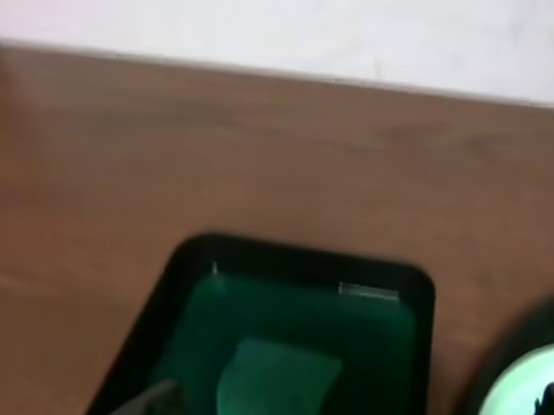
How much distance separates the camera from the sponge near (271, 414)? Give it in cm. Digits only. 29.3
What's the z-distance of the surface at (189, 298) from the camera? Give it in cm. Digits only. 38.9
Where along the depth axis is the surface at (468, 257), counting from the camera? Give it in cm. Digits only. 39.5
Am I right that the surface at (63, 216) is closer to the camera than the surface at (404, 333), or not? no
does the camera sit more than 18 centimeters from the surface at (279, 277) yes
